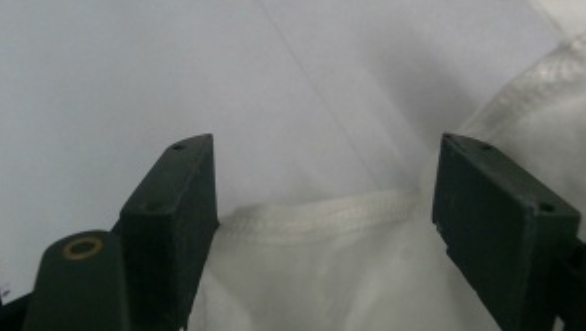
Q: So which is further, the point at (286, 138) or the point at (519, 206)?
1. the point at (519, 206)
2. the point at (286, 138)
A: 2.
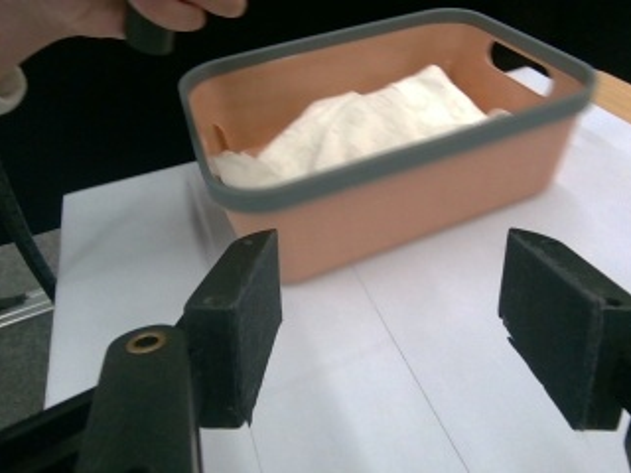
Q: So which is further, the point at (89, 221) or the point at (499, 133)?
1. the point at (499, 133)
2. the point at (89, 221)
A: 2.
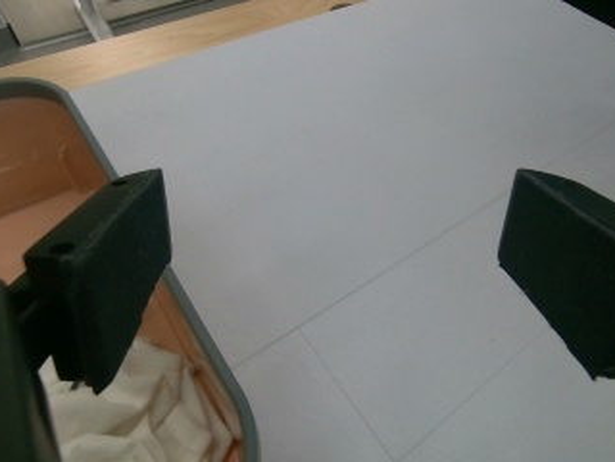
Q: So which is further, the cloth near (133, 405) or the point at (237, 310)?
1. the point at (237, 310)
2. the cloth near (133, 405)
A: 1.
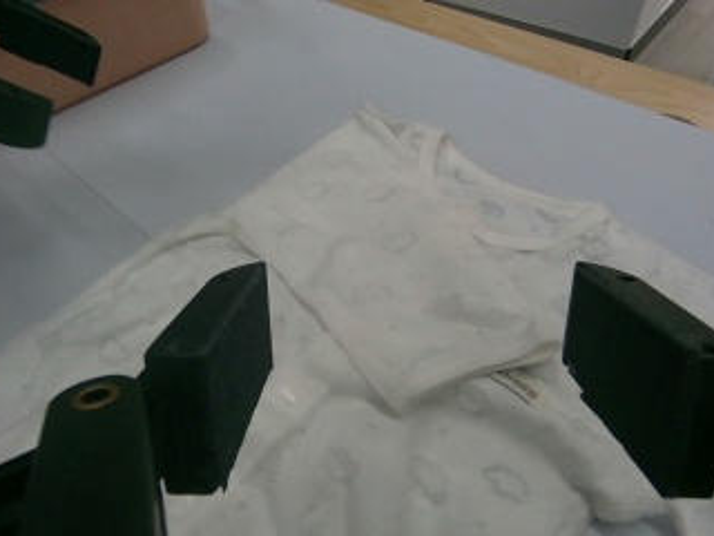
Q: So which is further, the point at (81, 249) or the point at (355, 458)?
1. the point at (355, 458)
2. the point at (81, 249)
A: 2.
